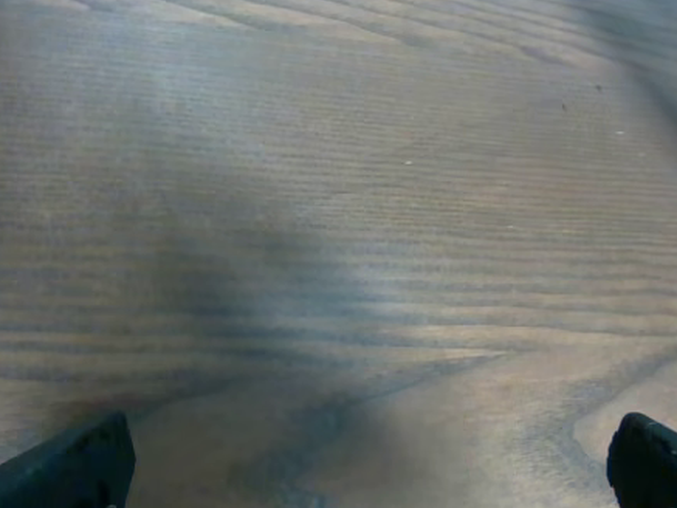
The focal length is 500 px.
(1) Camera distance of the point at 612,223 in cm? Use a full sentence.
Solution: The point at 612,223 lies at roughly 25.7 cm from the camera.
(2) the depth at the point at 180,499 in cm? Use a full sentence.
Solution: The point at 180,499 lies at roughly 16.2 cm from the camera.
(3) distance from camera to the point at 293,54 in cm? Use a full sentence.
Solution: In this image, the depth of the point at 293,54 is roughly 26.3 cm.
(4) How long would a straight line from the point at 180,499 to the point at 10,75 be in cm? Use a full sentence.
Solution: The real-world distance between the point at 180,499 and the point at 10,75 is approximately 18.7 cm.
